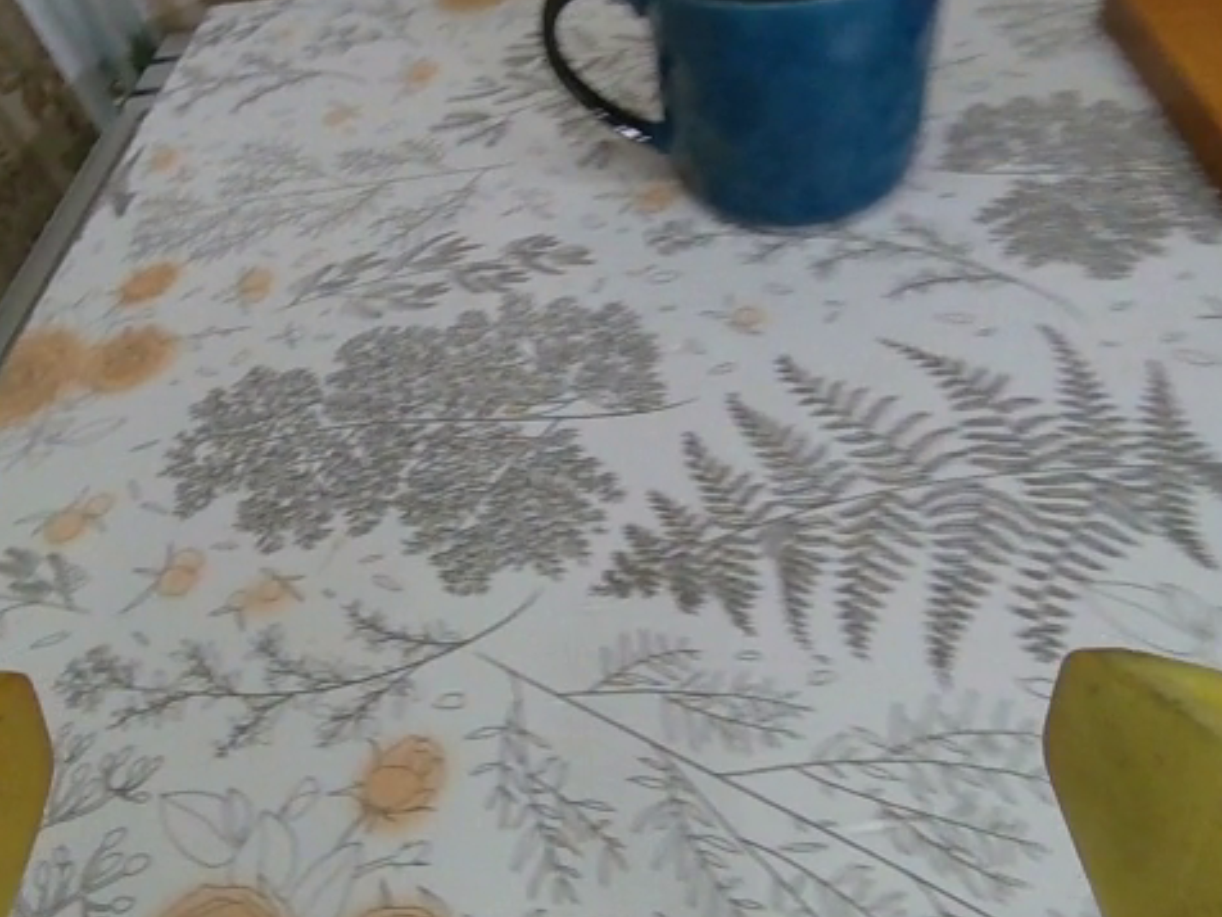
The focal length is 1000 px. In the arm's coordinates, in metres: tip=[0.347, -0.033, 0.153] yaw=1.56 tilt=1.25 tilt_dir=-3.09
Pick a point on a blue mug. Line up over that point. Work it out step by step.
Blue mug: pixel (799, 32)
Where the gripper would land: below the image
Offset right in the image ≈ 0.062 m
Offset up in the image ≈ 0.201 m
Image right, in the arm's axes = (cos(yaw), sin(yaw)) = (cos(1.56), sin(1.56)) = (0.011, 1.000)
Image up, in the arm's axes = (-sin(yaw), cos(yaw)) = (-1.000, 0.011)
Move = offset right × image right + offset up × image up = 0.062 × (0.011, 1.000) + 0.201 × (-1.000, 0.011) = (-0.200, 0.064) m
Target = tip + move = (0.347, -0.033) + (-0.200, 0.064) = (0.147, 0.031) m
Length of the move = √((-0.200)² + 0.064²) = 0.210 m
Lined up already (within 0.02 m)? 0.210 ≥ 0.02, so no
